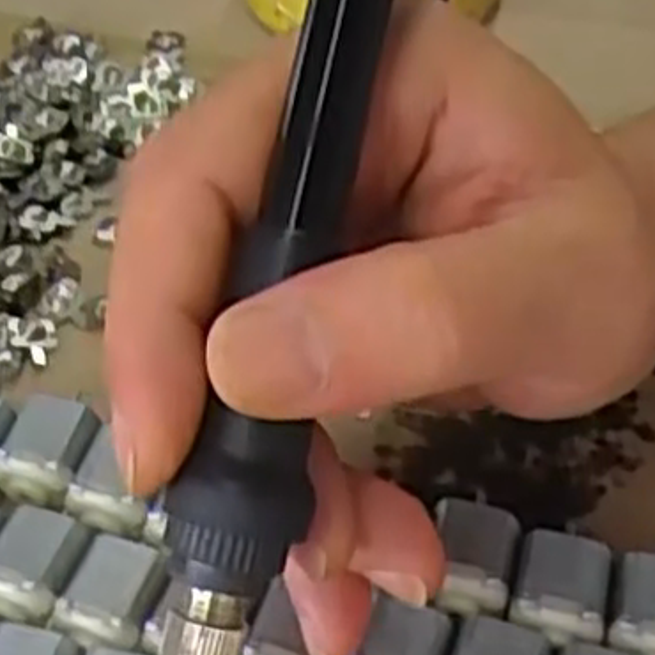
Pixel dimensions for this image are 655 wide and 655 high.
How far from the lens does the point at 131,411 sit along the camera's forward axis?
184 millimetres

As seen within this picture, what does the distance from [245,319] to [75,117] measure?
0.220 meters

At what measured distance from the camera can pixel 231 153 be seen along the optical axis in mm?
195

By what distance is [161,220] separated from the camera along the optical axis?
191 millimetres

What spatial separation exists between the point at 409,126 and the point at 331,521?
0.215 ft

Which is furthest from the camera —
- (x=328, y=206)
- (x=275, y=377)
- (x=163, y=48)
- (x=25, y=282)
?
(x=163, y=48)

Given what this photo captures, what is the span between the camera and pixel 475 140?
0.206 meters

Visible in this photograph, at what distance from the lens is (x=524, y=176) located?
0.206 meters

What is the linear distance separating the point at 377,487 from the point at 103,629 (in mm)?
67

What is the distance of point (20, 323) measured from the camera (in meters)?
0.320

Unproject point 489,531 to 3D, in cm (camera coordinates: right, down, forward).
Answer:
(3.4, 4.3, 26.7)

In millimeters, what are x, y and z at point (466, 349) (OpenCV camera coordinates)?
(19, 3, 177)

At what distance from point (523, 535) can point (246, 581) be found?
9.6cm

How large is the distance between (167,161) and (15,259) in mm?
157

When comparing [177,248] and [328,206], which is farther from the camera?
[328,206]

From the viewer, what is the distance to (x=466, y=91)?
0.206 meters

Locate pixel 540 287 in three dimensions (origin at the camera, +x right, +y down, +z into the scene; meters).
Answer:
(0.031, -0.006, 0.185)

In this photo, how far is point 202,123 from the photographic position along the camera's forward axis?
197 mm

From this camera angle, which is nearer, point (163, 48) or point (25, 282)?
point (25, 282)

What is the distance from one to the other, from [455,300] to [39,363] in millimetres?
167

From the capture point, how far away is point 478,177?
206 mm

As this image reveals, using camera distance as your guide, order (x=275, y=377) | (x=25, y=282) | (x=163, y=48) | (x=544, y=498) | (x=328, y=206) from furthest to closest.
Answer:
(x=163, y=48) → (x=25, y=282) → (x=544, y=498) → (x=328, y=206) → (x=275, y=377)
